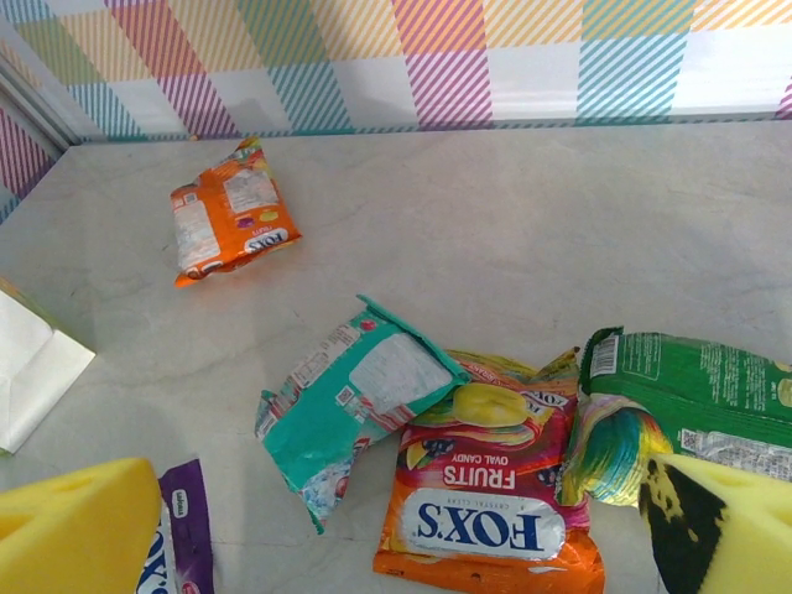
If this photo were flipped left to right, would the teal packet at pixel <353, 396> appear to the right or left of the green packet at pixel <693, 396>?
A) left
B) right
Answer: B
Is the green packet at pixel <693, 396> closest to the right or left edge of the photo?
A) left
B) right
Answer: B
